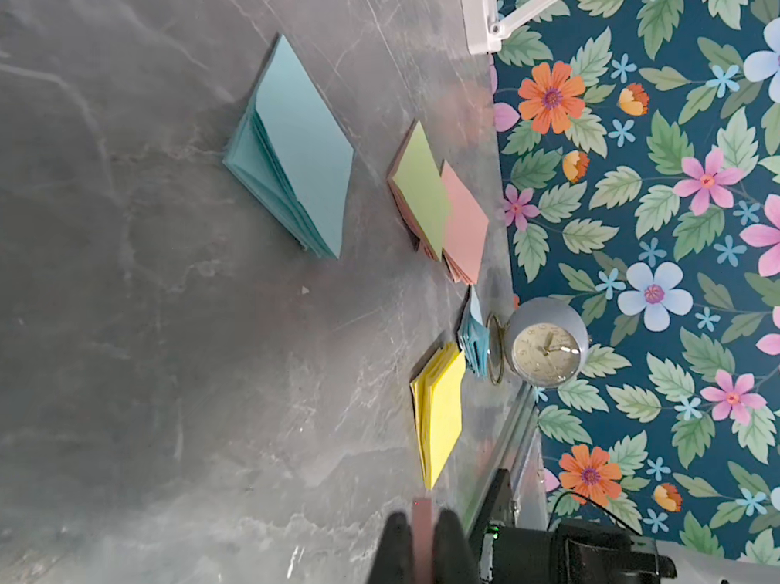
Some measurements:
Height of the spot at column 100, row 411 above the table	0 centimetres.
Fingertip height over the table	11 centimetres.
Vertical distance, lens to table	15 centimetres.
